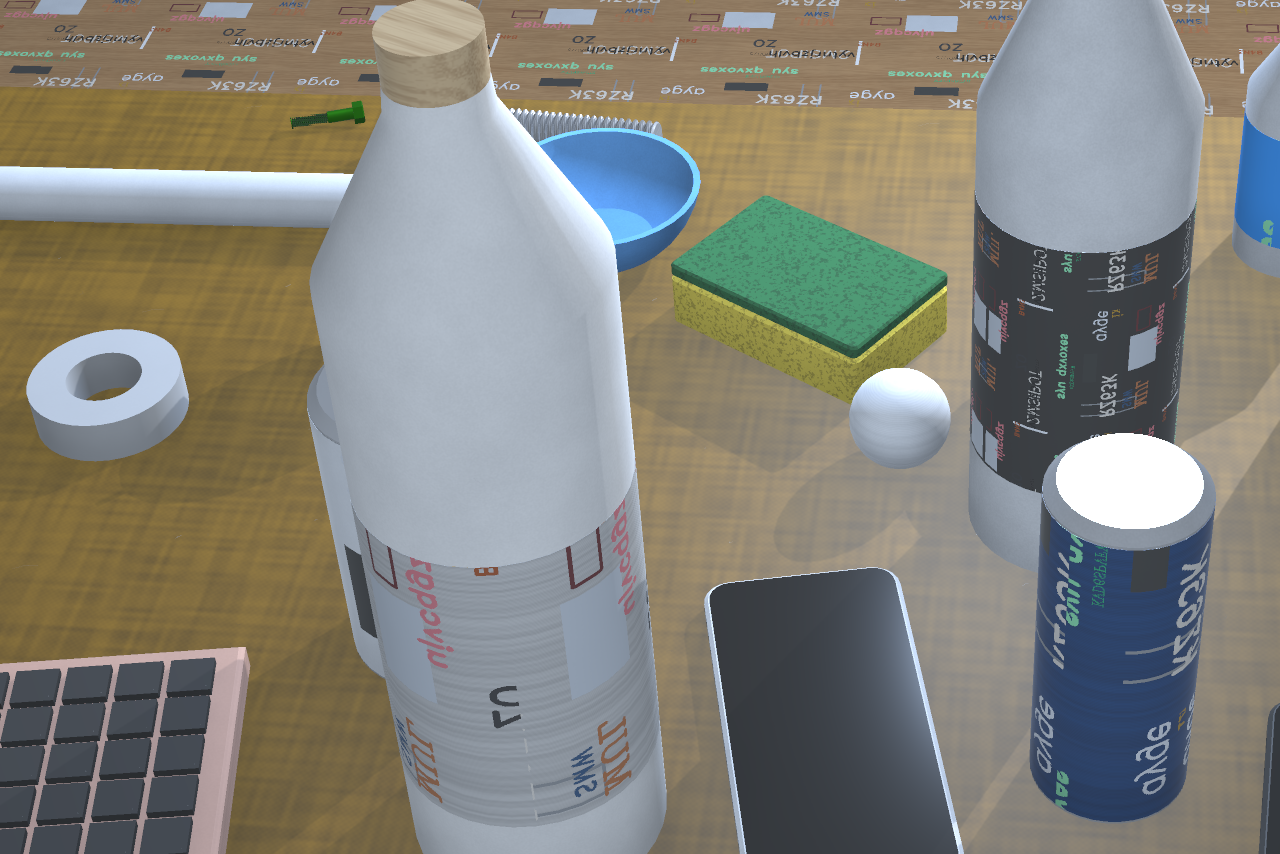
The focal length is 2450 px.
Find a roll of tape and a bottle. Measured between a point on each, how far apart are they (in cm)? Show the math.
Roll of tape: at (115, 416), depth ≈ 100.4 cm
Bottle: at (491, 463), depth ≈ 69.3 cm
Gap in the image plane ≈ 17.3 cm
Depth gap = 100.4 - 69.3 = 31.1 cm
Total distance = sqrt(gap in the image plane^2 + depth gap^2) = sqrt(17.3^2 + 31.1^2) = 35.6 cm
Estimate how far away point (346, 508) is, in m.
0.847
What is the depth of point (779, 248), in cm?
103.9
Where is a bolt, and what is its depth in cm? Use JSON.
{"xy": [333, 116], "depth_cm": 119.1}
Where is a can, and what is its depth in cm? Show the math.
Position in the image: (1118, 625)
Edge pixels: (1036, 619), (1200, 637)
Span in pixels = sqrt((1200 - 1036)^2 + (637 - 619)^2) = 165 px
Physical span ≈ 5.2 cm
Depth = focal length * physical span / span in pixels = 2450 * 5.2 / 165 = 77.2 cm
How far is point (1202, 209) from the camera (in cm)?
109.3
